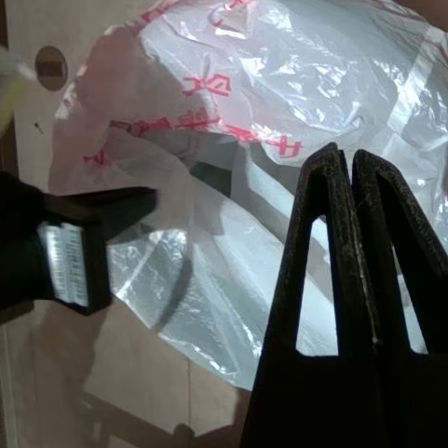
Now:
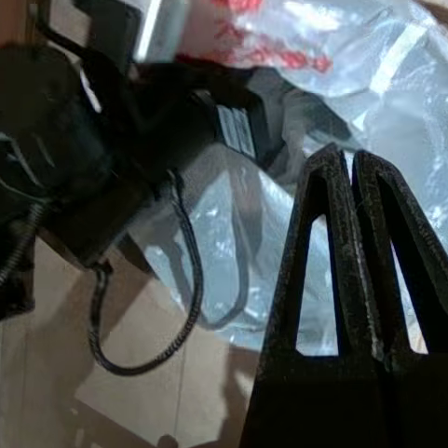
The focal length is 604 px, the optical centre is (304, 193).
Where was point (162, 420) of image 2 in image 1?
[175, 408]
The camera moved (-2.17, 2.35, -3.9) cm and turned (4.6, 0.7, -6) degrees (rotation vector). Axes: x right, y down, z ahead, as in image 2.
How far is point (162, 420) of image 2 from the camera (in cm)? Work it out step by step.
Match in image 1: (175, 408)
Lens distortion: small
With the camera's turn undone = (175, 408) rotated by (-4.6, -0.7, 6) degrees = (138, 449)
Disparity in y = 449 − 420 = 29 px
Pixels from centre = 449 − 193 = 256 px
Depth = (focal length × move down − pixels from centre × move ahead) / disparity = (604 × 2.35 − 256 × (-3.9)) / 29 = (1419.4 − (-998.4)) / 29 = 2417.8 / 29 = 83.4 cm
